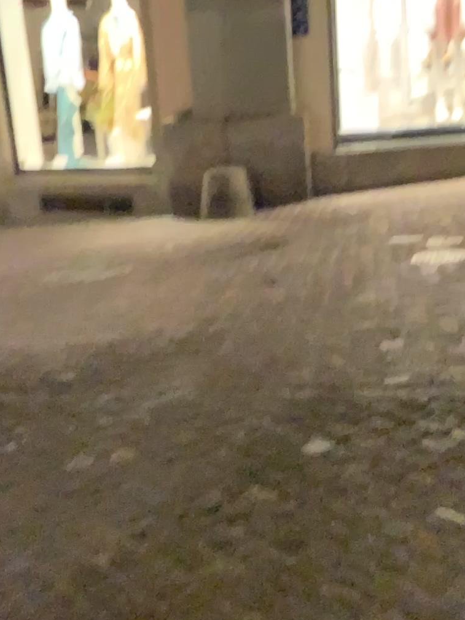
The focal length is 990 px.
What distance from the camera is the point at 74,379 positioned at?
3850 mm

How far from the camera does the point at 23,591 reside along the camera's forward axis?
238 centimetres

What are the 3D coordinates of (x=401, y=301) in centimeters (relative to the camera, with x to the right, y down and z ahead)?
(72, -4, 419)

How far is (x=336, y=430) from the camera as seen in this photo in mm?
3017

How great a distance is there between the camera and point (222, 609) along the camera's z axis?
7.12 feet

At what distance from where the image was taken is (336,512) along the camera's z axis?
8.22 ft

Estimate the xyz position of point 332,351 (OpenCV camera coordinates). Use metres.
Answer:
(0.38, 0.16, 3.75)

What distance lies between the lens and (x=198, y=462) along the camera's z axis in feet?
9.54

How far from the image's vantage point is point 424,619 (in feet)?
6.66

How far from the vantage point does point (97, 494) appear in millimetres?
2812

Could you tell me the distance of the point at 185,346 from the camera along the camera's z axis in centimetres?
407
